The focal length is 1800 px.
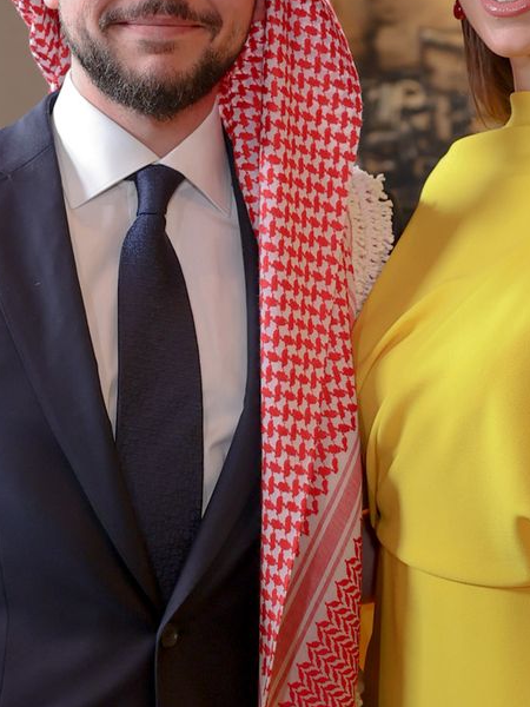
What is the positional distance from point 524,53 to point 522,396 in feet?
1.26

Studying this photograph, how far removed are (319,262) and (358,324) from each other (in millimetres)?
143

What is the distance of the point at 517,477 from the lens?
1581mm

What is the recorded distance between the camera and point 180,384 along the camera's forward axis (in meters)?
1.60

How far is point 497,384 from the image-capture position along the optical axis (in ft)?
5.26

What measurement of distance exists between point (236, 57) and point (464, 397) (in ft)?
1.24

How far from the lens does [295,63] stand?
1.80 m

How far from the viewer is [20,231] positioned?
5.28 ft

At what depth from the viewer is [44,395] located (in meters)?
1.54

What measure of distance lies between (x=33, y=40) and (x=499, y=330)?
606 mm

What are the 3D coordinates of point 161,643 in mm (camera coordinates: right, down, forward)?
(-89, 250, 1539)

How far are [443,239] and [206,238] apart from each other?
0.27 metres

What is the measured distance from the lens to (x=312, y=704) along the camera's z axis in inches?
63.9

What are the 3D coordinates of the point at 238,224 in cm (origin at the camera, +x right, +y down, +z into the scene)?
(-2, -12, 172)

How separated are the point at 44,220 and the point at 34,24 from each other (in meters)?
0.33

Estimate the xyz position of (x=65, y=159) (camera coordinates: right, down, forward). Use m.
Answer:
(-0.18, -0.18, 1.69)

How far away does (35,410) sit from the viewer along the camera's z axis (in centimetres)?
155

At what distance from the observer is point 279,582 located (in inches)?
61.1
